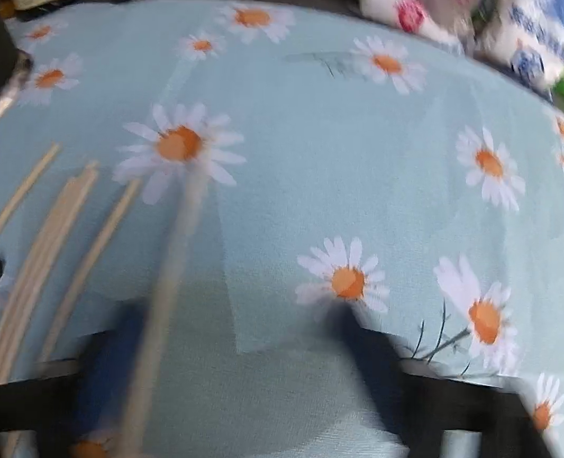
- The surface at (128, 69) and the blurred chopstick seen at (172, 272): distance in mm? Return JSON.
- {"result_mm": 144}
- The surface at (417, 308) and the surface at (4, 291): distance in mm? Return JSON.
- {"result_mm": 189}
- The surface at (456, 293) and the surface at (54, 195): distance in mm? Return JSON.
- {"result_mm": 201}
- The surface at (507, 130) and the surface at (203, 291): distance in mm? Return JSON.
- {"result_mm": 232}
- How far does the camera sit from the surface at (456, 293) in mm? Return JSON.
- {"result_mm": 135}
